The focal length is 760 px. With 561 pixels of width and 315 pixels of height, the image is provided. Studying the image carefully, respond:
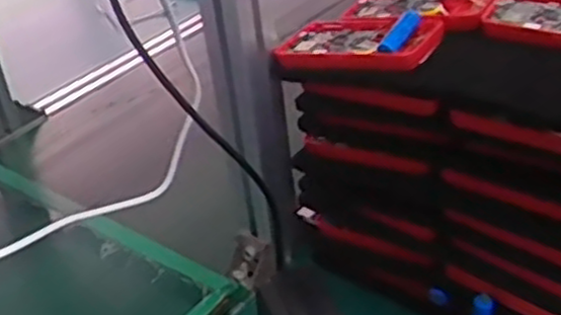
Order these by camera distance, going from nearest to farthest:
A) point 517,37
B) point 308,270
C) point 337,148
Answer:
point 517,37 → point 337,148 → point 308,270

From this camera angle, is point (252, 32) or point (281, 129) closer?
point (252, 32)

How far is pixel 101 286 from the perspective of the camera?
2.409ft

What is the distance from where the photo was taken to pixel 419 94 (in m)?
0.535

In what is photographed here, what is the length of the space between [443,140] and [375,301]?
0.602 ft

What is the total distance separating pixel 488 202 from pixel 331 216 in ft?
0.500

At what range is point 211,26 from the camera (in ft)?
1.928

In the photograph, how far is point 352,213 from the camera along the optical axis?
0.650m

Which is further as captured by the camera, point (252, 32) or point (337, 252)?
point (337, 252)

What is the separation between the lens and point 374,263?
659 millimetres

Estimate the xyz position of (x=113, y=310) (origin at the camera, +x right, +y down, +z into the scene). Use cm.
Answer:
(-15.7, 14.4, 72.3)

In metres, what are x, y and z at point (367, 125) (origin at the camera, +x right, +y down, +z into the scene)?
(0.067, -0.025, 0.586)

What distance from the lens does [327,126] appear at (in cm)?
61.2

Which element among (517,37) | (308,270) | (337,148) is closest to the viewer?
(517,37)

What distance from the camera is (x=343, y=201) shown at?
25.53 inches

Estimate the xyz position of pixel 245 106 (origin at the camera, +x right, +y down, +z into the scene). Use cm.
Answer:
(-2.9, -4.2, 62.4)

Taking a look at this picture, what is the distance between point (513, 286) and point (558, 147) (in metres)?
0.128

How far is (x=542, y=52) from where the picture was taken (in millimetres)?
546

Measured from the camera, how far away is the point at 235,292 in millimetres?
671

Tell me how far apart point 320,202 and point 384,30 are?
0.167 meters

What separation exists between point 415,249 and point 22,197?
44.3 cm

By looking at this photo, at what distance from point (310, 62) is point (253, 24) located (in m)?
0.052

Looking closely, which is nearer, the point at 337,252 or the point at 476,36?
the point at 476,36
